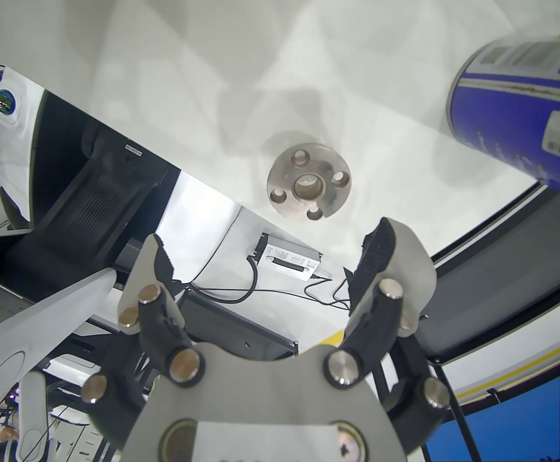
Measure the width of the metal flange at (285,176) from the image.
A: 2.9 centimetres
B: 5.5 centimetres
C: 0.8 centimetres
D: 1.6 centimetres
B
